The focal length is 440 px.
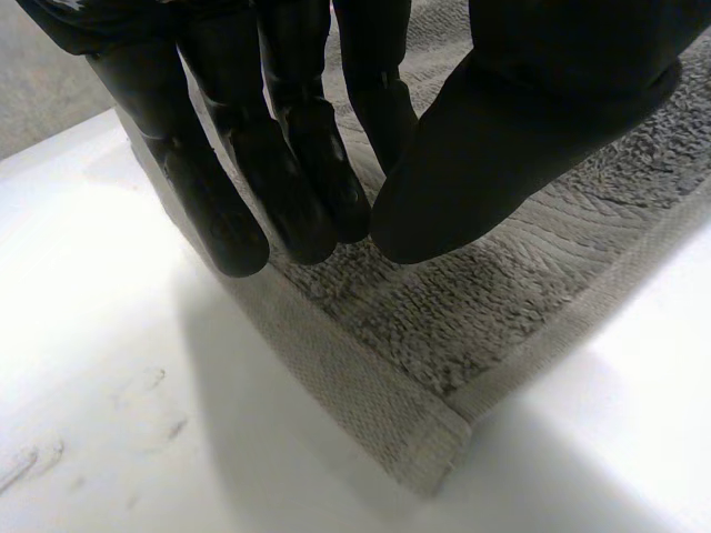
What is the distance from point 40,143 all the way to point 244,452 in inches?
23.67

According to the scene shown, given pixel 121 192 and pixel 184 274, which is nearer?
pixel 184 274

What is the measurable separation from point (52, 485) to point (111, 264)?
0.117 metres

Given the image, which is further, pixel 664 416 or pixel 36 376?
pixel 36 376

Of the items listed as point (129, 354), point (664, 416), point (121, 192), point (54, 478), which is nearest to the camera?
point (664, 416)

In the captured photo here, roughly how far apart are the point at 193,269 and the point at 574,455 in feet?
0.500

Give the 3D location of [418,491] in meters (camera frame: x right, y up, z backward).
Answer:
(0.014, -0.049, -0.095)

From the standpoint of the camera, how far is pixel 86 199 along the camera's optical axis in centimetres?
30.3

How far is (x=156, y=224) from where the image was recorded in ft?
0.754

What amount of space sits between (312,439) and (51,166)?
0.450 m

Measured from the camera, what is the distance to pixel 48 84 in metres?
0.535

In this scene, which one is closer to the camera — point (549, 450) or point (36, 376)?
point (549, 450)

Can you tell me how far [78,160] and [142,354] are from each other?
34.0 cm

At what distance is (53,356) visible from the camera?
0.545 ft

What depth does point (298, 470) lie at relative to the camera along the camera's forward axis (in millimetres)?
104

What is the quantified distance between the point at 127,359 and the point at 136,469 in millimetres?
48

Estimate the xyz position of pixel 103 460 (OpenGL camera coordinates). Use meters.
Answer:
(-0.071, -0.053, -0.121)

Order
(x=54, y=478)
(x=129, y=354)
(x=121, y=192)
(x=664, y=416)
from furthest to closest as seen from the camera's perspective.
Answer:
1. (x=121, y=192)
2. (x=129, y=354)
3. (x=54, y=478)
4. (x=664, y=416)

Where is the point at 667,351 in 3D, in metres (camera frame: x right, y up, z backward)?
(0.075, -0.020, -0.104)

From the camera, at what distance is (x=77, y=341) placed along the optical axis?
0.169m

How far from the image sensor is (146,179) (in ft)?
0.964

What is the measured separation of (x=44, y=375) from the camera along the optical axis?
0.158m

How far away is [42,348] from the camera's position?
0.568ft
